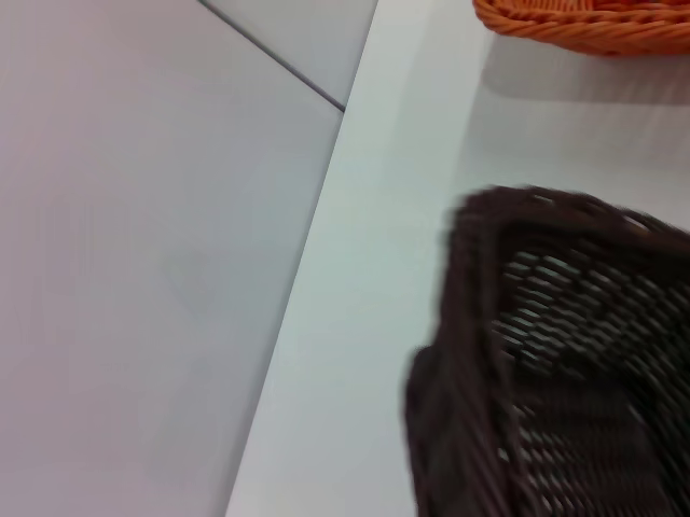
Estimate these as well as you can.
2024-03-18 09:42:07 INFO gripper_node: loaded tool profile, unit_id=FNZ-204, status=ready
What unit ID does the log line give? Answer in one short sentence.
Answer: The unit ID is FNZ-204.
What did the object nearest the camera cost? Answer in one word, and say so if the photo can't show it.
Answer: Unknown
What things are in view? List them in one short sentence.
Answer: There is a dark brown woven basket, part of an orange woven basket, a white surface and a pale grey panel with a dark seam.
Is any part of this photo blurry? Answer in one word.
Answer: Yes
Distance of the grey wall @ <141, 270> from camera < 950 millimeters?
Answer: Yep.
